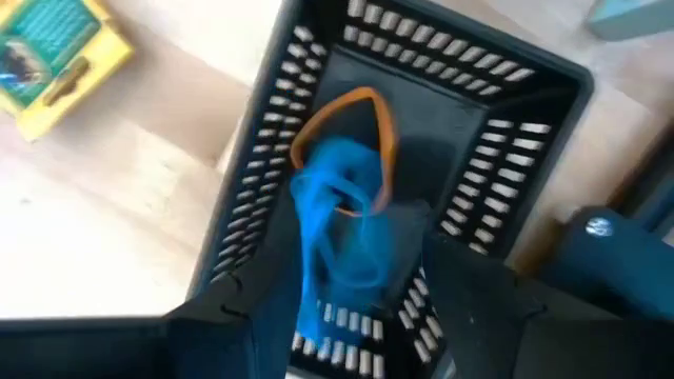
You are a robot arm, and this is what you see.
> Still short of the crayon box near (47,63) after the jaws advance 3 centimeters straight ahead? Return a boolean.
True
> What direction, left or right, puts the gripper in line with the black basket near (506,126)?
Right
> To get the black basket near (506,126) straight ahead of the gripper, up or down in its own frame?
Up
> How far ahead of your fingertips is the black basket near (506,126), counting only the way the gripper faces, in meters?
0.06 meters
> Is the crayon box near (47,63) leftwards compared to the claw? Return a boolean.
True
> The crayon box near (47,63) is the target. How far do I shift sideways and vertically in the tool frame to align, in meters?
Left by 0.15 meters, then up by 0.05 meters
